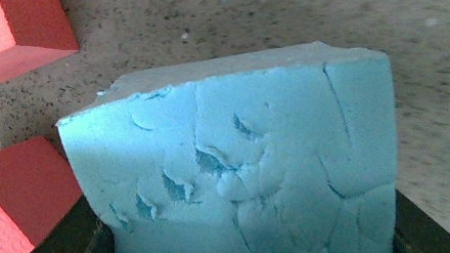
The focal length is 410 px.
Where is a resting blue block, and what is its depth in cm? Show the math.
Location: (238, 175)
Opposite edges: (80, 183), (394, 183)
Apparent size = 394 − 80 = 314 px
Physical size ≈ 5.6 cm
Depth = focal length × physical size ÷ apparent size = 410 × 5.6 ÷ 314 = 7.3 cm
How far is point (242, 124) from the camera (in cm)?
7.1
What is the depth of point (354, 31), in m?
0.185
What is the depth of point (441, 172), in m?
0.182
